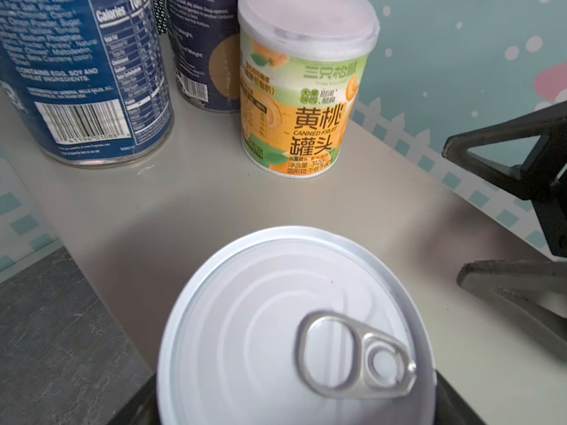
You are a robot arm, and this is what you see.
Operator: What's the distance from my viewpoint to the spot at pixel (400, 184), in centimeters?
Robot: 21.4
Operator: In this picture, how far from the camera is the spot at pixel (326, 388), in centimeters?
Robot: 7.8
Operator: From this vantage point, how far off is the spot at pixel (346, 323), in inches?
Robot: 3.5
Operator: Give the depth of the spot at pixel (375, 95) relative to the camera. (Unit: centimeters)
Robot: 63.6
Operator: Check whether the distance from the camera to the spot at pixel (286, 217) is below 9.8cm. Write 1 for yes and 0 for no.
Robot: 0
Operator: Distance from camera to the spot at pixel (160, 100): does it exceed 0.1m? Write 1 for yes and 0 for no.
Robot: 1
